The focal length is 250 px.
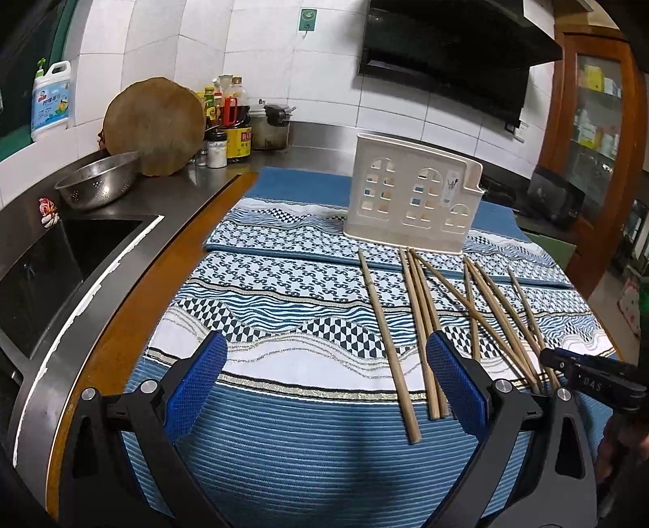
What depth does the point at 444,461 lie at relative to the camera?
0.123m

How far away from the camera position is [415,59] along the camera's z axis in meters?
0.777

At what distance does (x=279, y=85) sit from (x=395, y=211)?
98.5 centimetres

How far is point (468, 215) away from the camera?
0.318m

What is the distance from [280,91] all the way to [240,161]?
480 mm

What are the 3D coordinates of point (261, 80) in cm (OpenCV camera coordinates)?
(-30.0, -82.7, 88.7)

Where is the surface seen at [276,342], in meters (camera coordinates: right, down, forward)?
(-0.044, 0.067, 0.201)

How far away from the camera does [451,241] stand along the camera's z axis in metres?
0.343

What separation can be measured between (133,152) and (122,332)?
25.20 inches

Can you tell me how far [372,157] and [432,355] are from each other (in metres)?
0.253

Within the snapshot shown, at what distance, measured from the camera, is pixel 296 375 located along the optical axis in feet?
0.588

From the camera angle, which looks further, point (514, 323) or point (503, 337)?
point (514, 323)

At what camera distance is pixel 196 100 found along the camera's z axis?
481mm

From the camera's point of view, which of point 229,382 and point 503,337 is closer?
point 229,382

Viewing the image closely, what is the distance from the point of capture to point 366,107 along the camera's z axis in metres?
0.979

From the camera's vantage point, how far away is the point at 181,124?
1.678 ft

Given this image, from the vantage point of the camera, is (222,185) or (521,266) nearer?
(521,266)

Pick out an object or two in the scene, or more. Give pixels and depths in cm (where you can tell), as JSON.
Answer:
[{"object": "holder", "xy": [410, 195], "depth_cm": 30.7}, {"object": "round wooden board", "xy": [156, 126], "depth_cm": 49.8}, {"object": "cloth", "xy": [304, 447], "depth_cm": 13.3}, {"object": "steel colander", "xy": [97, 179]}, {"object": "sink", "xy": [61, 260]}]
